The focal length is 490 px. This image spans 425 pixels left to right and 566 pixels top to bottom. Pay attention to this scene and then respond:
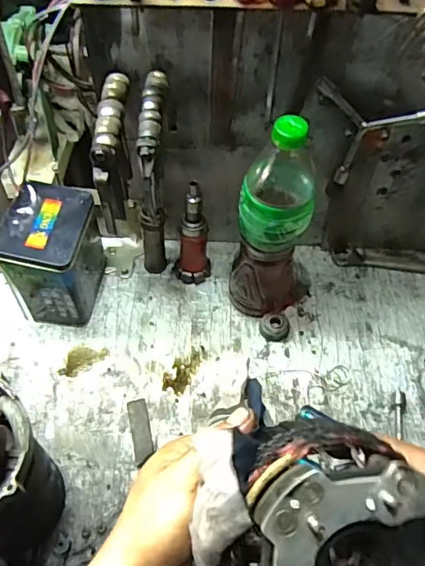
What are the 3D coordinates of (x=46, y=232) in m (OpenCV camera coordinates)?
(-0.197, -0.057, 0.582)

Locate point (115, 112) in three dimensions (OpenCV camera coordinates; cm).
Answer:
(-9.7, -16.3, 50.0)

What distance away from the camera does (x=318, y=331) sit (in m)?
0.662

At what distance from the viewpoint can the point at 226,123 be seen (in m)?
0.564

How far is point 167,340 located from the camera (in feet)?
2.113

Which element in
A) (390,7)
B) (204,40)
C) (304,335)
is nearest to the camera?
(390,7)

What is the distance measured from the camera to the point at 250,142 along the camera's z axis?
1.997 ft

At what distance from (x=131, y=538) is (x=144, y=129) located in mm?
366

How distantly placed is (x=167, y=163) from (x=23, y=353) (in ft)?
1.010

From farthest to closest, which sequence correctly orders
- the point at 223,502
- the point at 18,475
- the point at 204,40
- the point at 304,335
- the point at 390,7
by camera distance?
the point at 304,335 → the point at 204,40 → the point at 390,7 → the point at 18,475 → the point at 223,502

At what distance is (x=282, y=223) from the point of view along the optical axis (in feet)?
1.722

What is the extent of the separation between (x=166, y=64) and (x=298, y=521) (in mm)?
458

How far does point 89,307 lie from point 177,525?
17.11 inches

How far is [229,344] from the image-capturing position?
64.4cm

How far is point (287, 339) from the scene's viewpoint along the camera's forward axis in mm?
651

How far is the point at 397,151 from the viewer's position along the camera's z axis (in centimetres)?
61.4

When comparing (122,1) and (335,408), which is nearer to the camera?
(122,1)

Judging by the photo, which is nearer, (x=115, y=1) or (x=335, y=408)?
(x=115, y=1)

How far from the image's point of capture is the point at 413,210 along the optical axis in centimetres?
68.9

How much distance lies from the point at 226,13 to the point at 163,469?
0.391 m

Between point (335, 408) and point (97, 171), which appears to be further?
point (335, 408)

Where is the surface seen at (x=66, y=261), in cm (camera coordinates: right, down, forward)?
(-16.8, -2.3, 56.0)

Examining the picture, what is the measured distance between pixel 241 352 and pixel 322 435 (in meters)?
0.351
